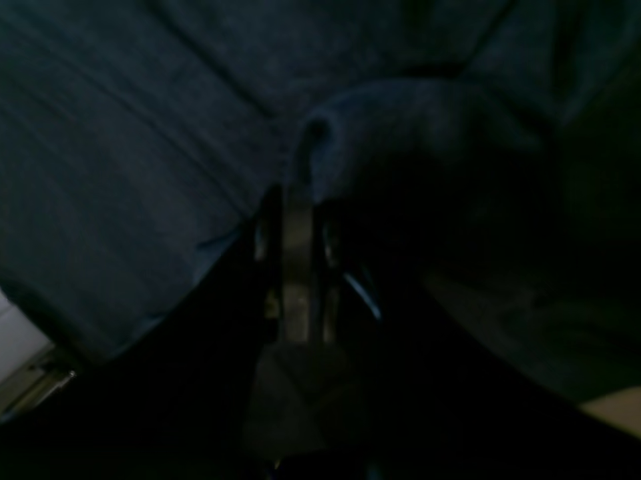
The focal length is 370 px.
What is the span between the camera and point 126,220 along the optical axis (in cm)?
23.3

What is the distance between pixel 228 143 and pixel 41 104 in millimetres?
135

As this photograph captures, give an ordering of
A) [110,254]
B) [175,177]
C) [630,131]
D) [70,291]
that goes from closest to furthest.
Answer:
[630,131], [175,177], [110,254], [70,291]

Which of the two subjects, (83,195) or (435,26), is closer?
(435,26)

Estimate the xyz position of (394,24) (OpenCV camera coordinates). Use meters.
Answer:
(0.019, -0.056, 0.096)

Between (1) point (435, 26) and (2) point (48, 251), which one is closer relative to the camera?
(1) point (435, 26)

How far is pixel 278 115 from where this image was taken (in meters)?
0.13

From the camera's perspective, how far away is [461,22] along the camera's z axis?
8.9cm

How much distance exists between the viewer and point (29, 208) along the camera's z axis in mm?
306

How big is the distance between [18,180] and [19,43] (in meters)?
0.15

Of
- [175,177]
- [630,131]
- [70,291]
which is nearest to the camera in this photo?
[630,131]

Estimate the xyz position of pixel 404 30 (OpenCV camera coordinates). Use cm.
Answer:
(2.2, -5.5, 9.6)

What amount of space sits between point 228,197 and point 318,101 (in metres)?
0.07

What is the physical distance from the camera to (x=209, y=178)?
168mm

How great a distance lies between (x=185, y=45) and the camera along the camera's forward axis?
0.13m

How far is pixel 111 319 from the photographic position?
385 millimetres

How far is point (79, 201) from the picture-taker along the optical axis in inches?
9.81

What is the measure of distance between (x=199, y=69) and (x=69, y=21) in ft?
0.23

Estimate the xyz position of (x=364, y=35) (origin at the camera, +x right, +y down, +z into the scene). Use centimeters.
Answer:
(1.2, -5.6, 10.1)

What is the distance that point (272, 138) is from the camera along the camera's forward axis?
0.14 m

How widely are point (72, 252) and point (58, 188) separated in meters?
0.09

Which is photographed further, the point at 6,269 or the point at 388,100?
the point at 6,269
